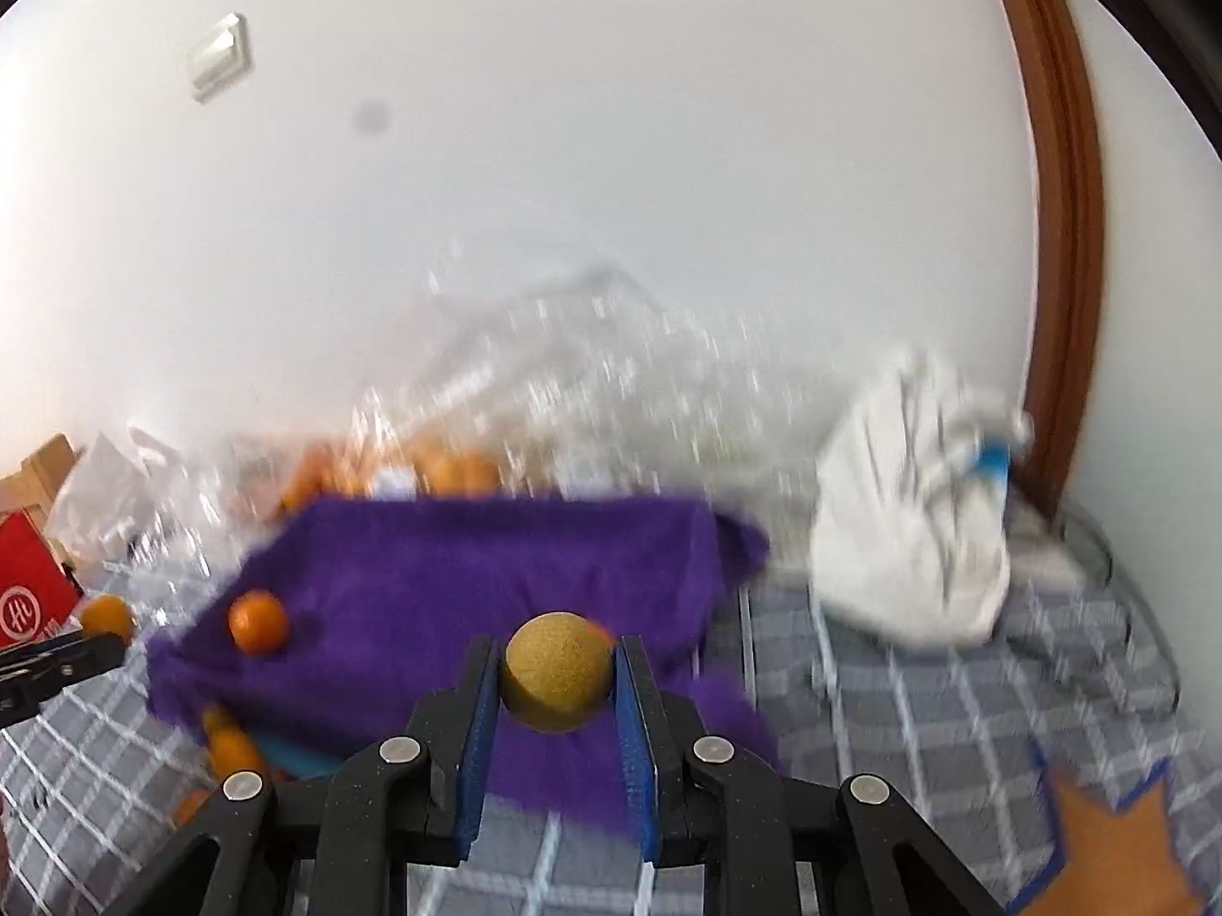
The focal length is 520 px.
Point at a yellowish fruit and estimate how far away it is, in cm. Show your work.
Pixel: (557, 658)
Edges: (548, 733), (567, 612)
Size in pixels = sqrt((567 - 548)^2 + (733 - 612)^2) = 122 px
Physical size ≈ 2.9 cm
Distance = focal length * physical size / size in pixels = 520 * 2.9 / 122 = 12.4 cm
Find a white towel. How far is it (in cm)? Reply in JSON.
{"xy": [909, 558], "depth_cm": 22.0}
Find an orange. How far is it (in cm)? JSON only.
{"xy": [257, 620], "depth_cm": 29.7}
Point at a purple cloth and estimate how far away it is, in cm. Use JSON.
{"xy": [388, 590], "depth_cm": 35.6}
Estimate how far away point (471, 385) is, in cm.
46.1
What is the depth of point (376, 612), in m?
0.34
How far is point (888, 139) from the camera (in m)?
0.28
